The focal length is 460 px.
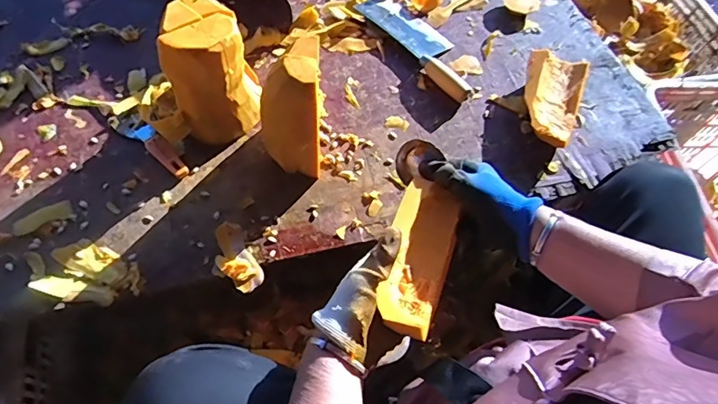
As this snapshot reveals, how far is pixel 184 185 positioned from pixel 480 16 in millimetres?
597

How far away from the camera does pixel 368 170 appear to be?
67.6cm

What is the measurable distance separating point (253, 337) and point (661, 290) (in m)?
0.50

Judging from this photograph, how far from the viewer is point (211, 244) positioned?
0.59m

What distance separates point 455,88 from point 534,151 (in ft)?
0.52

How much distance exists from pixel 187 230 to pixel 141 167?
12.2 cm

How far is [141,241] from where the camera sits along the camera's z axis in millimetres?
598

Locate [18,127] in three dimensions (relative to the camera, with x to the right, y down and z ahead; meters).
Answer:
(-0.497, -0.109, 0.674)

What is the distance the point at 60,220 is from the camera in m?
0.60

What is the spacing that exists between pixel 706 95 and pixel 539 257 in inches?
27.22

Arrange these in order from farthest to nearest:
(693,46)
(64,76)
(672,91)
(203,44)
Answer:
(693,46)
(672,91)
(64,76)
(203,44)

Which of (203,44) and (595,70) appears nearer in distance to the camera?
(203,44)

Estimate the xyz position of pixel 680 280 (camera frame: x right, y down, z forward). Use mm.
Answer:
(271, 66, 385)

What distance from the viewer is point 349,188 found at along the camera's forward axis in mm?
655

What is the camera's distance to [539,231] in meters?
0.46

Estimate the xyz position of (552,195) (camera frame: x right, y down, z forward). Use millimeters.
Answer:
(279, -10, 661)

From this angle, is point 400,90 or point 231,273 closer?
point 231,273

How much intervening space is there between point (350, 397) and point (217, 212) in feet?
1.06

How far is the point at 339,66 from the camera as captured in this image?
0.77 m

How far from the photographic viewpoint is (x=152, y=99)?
692mm

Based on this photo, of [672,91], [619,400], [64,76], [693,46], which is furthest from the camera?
[693,46]

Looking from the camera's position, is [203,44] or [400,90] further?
[400,90]

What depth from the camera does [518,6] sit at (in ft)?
2.70
